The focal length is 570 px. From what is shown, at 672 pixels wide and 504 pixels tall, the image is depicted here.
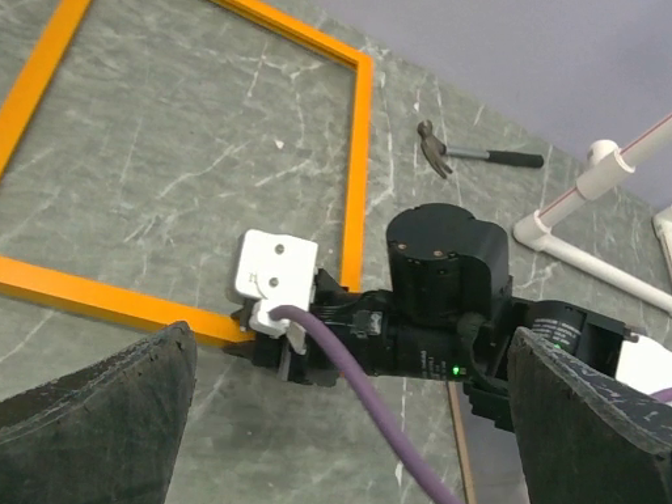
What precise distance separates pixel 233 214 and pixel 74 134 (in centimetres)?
15.5

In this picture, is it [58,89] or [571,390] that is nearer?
[571,390]

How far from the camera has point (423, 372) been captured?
369 millimetres

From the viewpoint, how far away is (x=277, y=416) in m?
0.483

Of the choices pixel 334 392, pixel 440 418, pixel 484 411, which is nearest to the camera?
pixel 484 411

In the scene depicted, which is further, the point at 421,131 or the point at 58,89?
the point at 421,131

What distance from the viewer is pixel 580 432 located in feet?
0.302

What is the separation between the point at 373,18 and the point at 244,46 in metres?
0.216

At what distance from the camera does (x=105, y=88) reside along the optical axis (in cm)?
55.7

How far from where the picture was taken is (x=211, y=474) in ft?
1.432

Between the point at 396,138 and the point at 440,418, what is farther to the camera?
the point at 396,138

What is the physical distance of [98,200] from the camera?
0.499 meters

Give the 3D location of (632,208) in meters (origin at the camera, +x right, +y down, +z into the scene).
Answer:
(0.530, -0.078, 0.977)

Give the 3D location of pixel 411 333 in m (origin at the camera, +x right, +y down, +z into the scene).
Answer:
(0.050, 0.053, 0.364)

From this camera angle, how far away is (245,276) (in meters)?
0.317

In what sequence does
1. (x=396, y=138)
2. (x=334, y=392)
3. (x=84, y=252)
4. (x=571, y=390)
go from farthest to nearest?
(x=396, y=138), (x=334, y=392), (x=84, y=252), (x=571, y=390)

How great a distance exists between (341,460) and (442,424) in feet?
0.403

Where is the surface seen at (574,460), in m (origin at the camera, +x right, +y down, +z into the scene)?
(0.042, 0.037, 0.096)

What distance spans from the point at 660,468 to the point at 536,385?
53 millimetres

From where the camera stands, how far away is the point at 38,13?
1.837 feet

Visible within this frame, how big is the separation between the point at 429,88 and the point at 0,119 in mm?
556

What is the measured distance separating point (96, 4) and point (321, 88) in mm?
258

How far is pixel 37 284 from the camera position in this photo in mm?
432
